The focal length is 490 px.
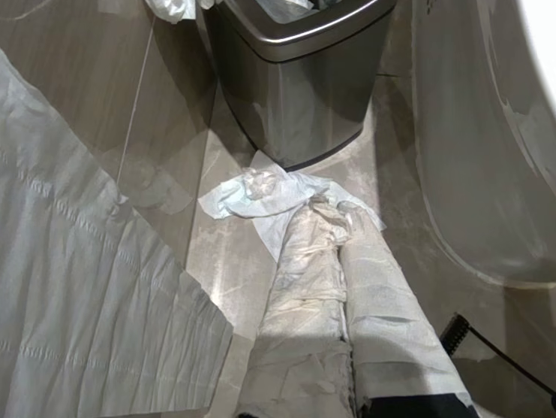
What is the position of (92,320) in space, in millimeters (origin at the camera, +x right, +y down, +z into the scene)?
(-83, 50, 217)

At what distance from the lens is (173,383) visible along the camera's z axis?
375 millimetres

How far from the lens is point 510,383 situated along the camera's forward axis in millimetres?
656

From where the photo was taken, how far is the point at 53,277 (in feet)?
0.595

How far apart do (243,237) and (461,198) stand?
321 mm

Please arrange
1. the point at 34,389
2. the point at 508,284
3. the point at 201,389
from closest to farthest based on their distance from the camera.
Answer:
the point at 34,389, the point at 201,389, the point at 508,284

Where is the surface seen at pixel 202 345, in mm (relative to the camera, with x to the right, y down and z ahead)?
(-73, 133, 468)

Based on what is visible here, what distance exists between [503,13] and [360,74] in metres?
0.289

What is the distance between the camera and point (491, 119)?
1.579 ft

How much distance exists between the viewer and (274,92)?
0.583 metres

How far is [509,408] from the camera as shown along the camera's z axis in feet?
2.119

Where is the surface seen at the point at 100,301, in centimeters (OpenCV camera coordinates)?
(-8.2, 4.3, 22.3)

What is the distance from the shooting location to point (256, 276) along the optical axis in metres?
0.728

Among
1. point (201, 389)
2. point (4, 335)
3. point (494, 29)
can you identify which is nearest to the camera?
point (4, 335)

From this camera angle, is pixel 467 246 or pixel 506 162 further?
pixel 467 246

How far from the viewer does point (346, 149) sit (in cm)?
78.9

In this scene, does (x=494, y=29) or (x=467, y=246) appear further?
(x=467, y=246)

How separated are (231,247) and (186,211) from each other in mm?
87

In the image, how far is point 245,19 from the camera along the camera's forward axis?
19.72 inches

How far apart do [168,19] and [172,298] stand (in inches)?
13.36

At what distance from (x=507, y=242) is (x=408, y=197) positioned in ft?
0.640

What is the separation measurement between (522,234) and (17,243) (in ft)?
1.761
